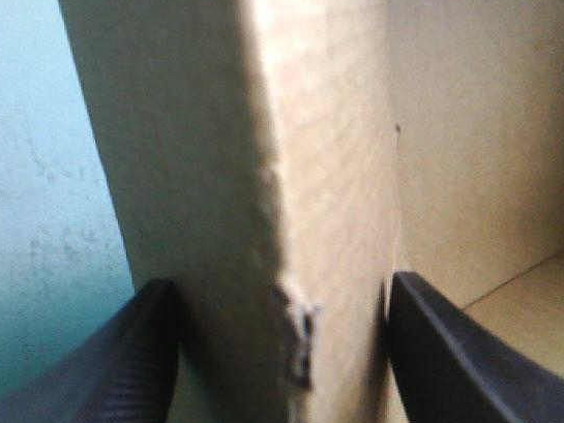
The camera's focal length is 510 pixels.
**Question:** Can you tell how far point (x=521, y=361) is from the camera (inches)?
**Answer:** 3.2

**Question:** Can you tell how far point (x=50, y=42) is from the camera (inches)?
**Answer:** 14.8

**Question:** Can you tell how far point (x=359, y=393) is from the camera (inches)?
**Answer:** 4.3

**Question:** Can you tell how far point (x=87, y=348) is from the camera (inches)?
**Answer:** 3.4

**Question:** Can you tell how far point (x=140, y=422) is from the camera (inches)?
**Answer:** 3.6

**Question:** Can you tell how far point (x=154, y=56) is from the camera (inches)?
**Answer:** 3.5

